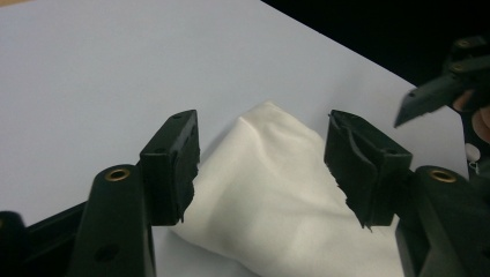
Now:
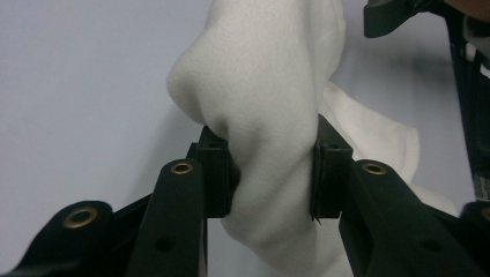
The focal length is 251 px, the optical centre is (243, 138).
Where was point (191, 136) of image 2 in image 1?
hidden
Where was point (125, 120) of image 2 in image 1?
[202, 122]
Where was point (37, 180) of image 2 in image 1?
[126, 150]
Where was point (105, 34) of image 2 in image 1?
[194, 49]
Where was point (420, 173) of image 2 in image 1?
hidden
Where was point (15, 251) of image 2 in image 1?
hidden
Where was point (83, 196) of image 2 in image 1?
hidden
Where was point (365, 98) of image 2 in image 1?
hidden
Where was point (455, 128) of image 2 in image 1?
hidden
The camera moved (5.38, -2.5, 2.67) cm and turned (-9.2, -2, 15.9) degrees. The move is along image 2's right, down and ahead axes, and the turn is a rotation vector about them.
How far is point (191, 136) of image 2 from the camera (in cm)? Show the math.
Same point in image 1: hidden, so can't triangulate
Depth ~ 18.5 cm
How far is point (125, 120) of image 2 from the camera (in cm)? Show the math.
Same point in image 1: (202, 122)
Lens distortion: small
With the camera's turn undone = (202, 122) rotated by (9.2, 2, -15.9) degrees = (202, 92)
Shift in x = 202 - 125 = 77 px
Pixels from centre = 202 - 243 = -41 px
Depth = (focal length * move right - pixels from centre * move ahead) / shift = (251 * 5.38 - (-41) * 2.67) / 77 = (1350.38 - (-109.47)) / 77 = 1459.85 / 77 = 19.0 cm
